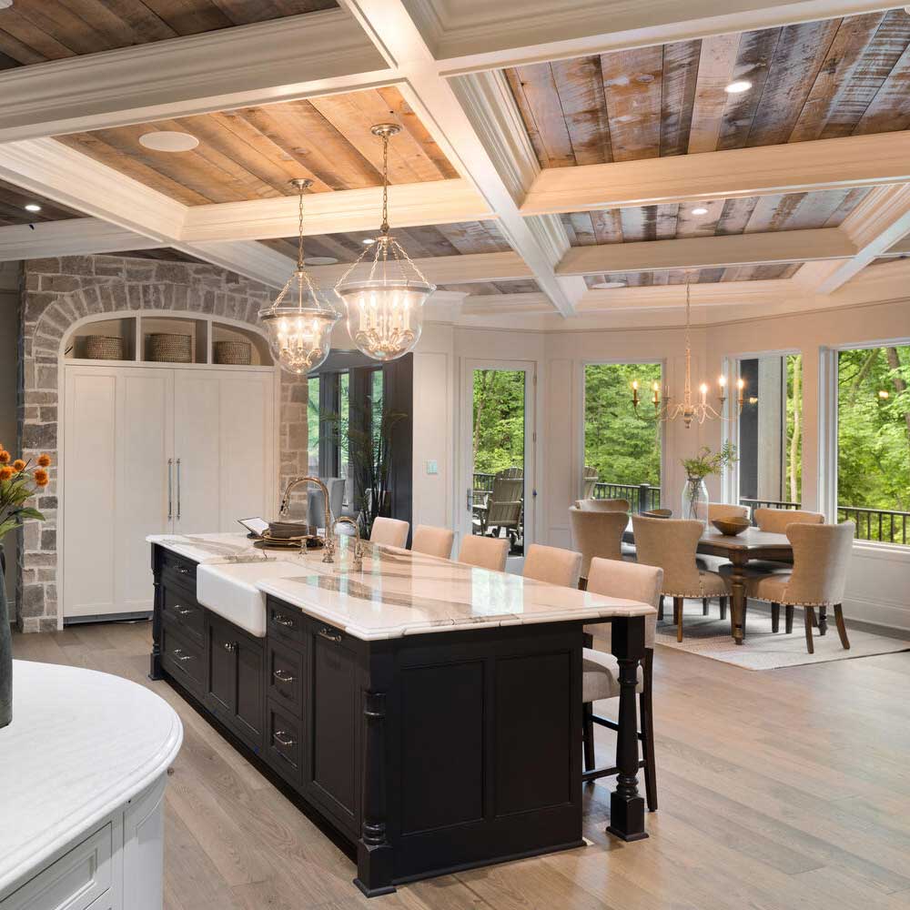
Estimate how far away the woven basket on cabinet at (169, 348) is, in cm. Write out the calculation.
Opposite edges: (147, 347), (192, 349)
Real span ≈ 36.2 cm
Apparent span = √((192 - 147)² + (349 - 347)²) = 45 px
Focal length ≈ 860 px
Distance = focal length · real span / apparent span = 860 · 36.2 / 45 = 691.8 cm
